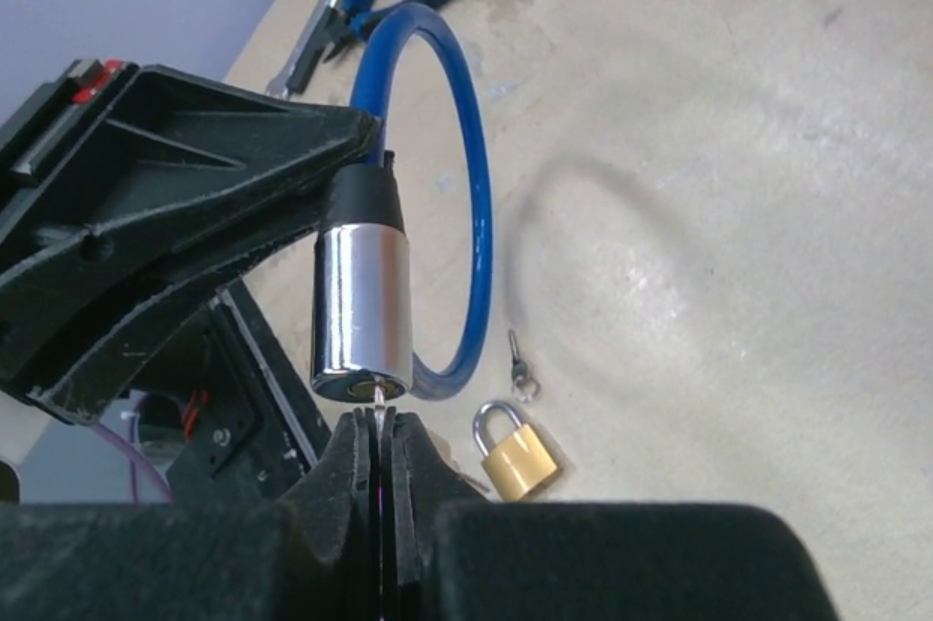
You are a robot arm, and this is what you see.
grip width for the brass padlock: 4 centimetres
